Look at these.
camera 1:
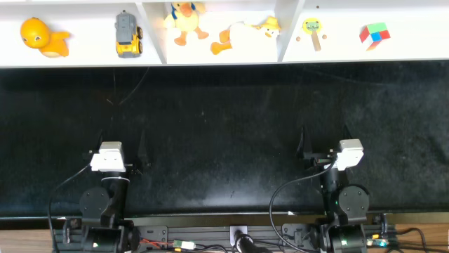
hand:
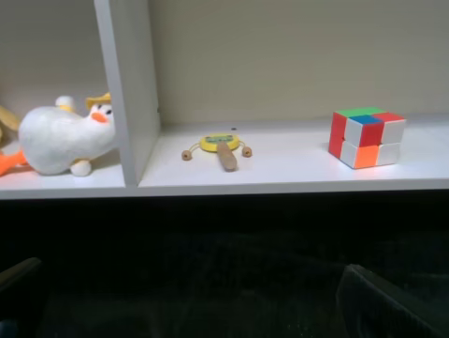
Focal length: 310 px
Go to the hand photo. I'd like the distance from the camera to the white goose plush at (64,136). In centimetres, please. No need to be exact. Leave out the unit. 31
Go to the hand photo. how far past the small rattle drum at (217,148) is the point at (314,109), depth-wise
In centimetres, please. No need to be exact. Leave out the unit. 11
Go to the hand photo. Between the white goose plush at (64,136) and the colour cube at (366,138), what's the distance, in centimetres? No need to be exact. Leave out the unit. 31
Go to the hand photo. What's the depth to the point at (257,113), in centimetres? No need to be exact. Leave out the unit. 48
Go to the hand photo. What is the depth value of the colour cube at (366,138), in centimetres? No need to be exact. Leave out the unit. 32
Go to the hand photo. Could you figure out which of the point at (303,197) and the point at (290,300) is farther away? point at (303,197)
